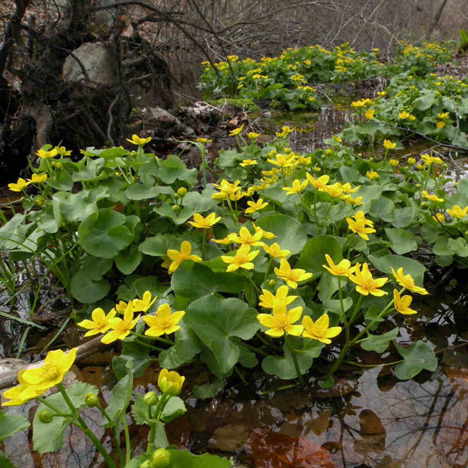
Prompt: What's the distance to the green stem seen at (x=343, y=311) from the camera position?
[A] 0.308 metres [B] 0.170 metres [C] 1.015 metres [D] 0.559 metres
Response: [D] 0.559 metres

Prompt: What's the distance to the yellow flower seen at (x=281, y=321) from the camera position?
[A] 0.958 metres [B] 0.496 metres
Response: [B] 0.496 metres

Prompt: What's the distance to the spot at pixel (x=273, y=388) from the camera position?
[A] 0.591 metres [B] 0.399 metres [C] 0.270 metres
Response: [A] 0.591 metres

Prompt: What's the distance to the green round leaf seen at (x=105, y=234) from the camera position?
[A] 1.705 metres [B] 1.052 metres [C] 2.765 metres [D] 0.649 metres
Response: [D] 0.649 metres

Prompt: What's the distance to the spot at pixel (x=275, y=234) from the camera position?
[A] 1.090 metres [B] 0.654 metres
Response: [B] 0.654 metres

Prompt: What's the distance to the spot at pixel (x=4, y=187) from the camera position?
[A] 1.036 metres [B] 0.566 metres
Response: [A] 1.036 metres

